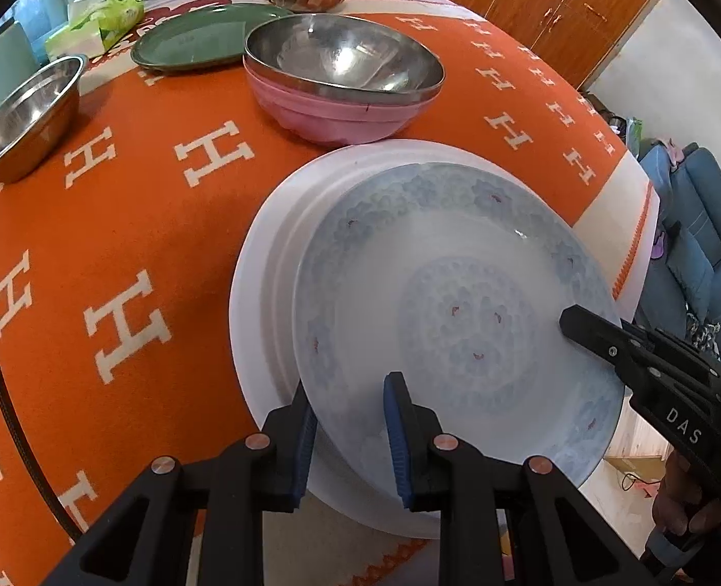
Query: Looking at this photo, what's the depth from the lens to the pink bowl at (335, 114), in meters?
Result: 0.141 m.
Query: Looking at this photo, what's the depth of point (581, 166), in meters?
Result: 0.280 m.
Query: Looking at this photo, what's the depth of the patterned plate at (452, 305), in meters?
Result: 0.151 m.
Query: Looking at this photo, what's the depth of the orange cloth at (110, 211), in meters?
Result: 0.144 m.
